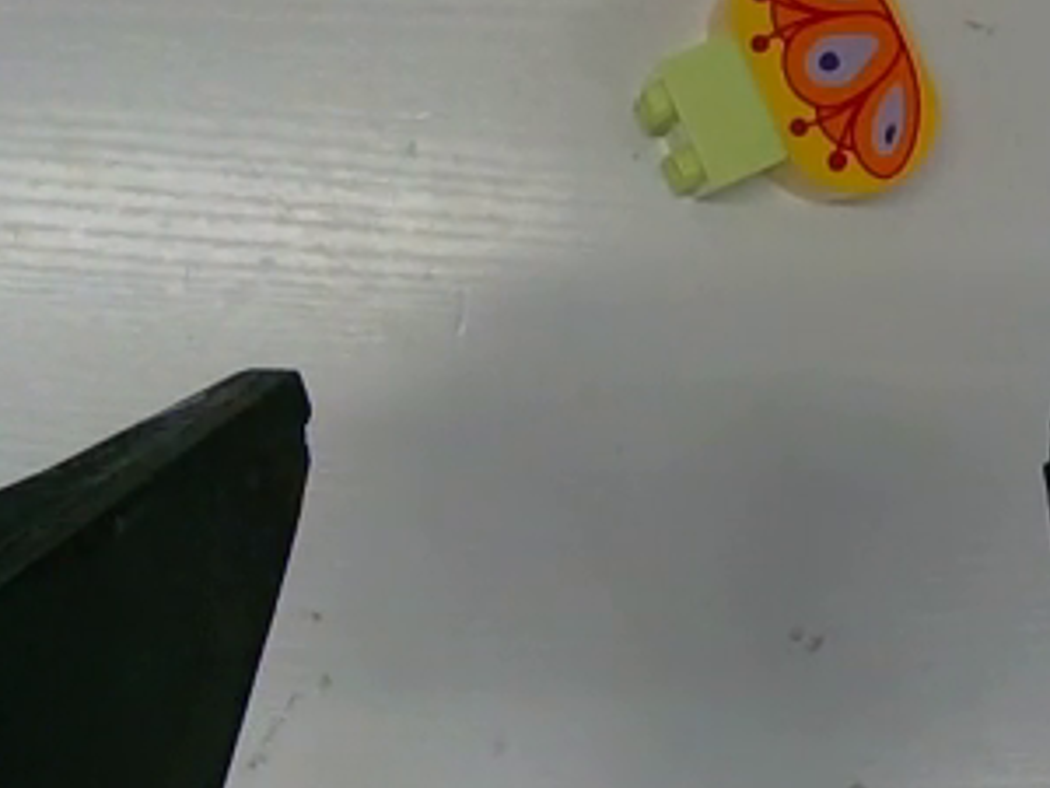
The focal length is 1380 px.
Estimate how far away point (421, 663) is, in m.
0.329
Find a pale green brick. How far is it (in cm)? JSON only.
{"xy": [715, 124], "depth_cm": 31.2}
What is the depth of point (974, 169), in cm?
35.4
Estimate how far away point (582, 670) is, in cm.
33.5
